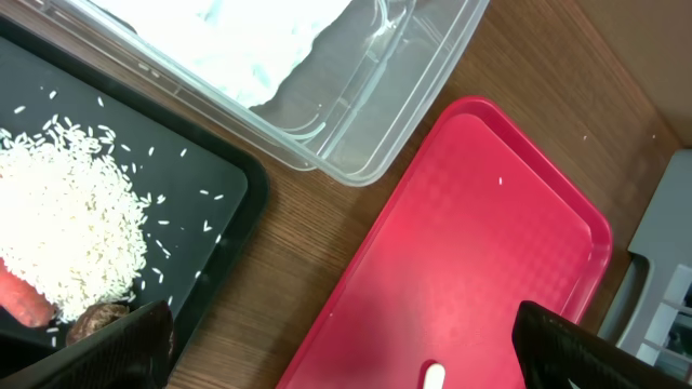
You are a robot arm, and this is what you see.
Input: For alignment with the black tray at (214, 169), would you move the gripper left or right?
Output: Left
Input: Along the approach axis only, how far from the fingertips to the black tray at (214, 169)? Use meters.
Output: 0.17 m
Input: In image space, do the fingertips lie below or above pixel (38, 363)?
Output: Above
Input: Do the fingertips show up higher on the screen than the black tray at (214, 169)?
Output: No
